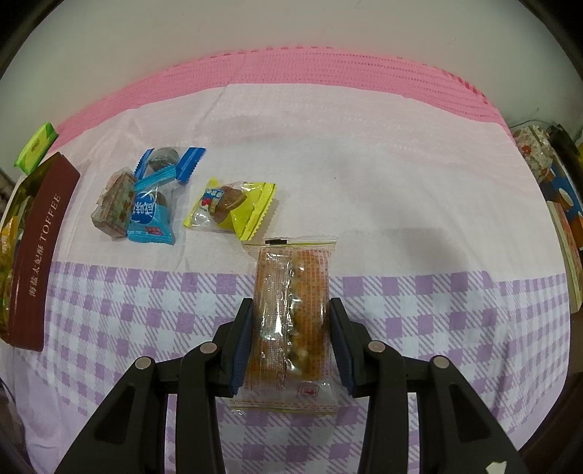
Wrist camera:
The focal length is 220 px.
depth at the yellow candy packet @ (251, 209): 0.133 m
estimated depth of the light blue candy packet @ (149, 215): 0.132 m
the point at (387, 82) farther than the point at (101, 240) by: 0.085 m
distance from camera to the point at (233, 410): 0.103 m
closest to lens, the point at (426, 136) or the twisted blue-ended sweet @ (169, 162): the twisted blue-ended sweet @ (169, 162)
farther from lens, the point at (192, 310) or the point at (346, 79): the point at (346, 79)
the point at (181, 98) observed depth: 0.227 m
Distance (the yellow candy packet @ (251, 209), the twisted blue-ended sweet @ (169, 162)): 0.092 m
